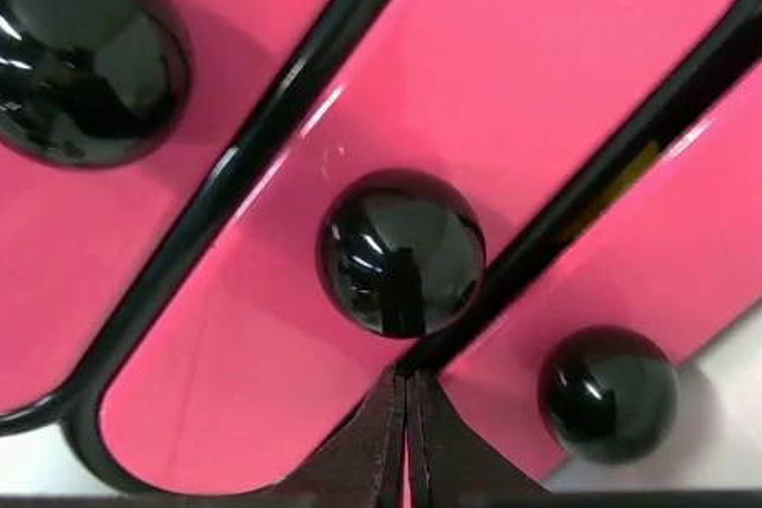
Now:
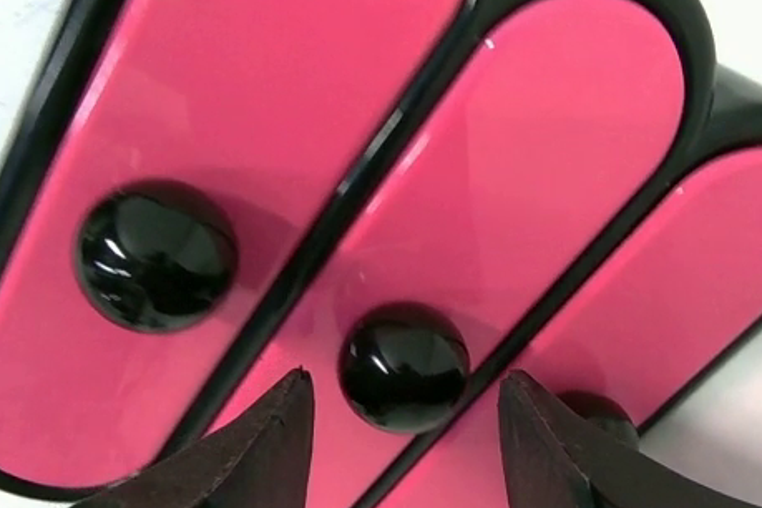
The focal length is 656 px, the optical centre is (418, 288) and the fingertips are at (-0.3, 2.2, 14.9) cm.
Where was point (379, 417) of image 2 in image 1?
[369, 314]
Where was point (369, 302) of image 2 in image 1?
[356, 171]
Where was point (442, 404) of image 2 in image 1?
[450, 302]
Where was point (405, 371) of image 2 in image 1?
[406, 256]
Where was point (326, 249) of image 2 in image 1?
[307, 89]
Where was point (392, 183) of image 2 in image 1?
out of view
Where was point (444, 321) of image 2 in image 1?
[455, 196]
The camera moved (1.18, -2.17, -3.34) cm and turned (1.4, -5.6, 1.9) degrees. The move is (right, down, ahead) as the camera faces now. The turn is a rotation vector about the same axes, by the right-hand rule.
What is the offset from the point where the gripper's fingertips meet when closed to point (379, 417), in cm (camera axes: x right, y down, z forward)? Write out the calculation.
Match in image 1: (369, 314)
Lens distortion: small
Without the rotation = (369, 314) rotated by (-1.4, 5.6, -1.9) degrees = (434, 331)
Disparity in y = 331 − 417 = -86 px
Pixels from centre = 331 − 288 = 43 px
Depth = (focal length × move down − pixels from centre × move ahead) ÷ disparity = (656 × (-2.17) − 43 × (-3.34)) ÷ (-86) = (-1423.52 − (-143.62)) ÷ (-86) = -1279.9 ÷ (-86) = 14.9 cm
Right of the camera = (x − centre x) × depth ÷ focal length = (379 − 418) × 14.9 ÷ 656 = -0.9 cm
Down from the camera = (y − centre y) × depth ÷ focal length = (417 − 288) × 14.9 ÷ 656 = 2.9 cm
Offset = (right, down, depth) − fingertips = (-0.9, 2.9, 14.9) − (-0.3, 2.2, 14.9) = (-0.6, 0.7, 0.0) cm
Between the fingers? yes
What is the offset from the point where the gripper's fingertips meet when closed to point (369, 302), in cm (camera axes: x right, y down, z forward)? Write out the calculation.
Match in image 1: (356, 171)
Lens distortion: small
Without the rotation = (356, 171) rotated by (-1.4, 5.6, -1.9) degrees = (417, 189)
Disparity in y = 189 − 302 = -113 px
Pixels from centre = 189 − 288 = -99 px
Depth = (focal length × move down − pixels from centre × move ahead) ÷ disparity = (656 × (-2.17) − (-99) × (-3.34)) ÷ (-113) = (-1423.52 − 330.66) ÷ (-113) = -1754.18 ÷ (-113) = 15.5 cm
Right of the camera = (x − centre x) × depth ÷ focal length = (369 − 418) × 15.5 ÷ 656 = -1.2 cm
Down from the camera = (y − centre y) × depth ÷ focal length = (302 − 288) × 15.5 ÷ 656 = 0.3 cm
Offset = (right, down, depth) − fingertips = (-1.2, 0.3, 15.5) − (-0.3, 2.2, 14.9) = (-0.9, -1.9, 0.6) cm
Between the fingers? no
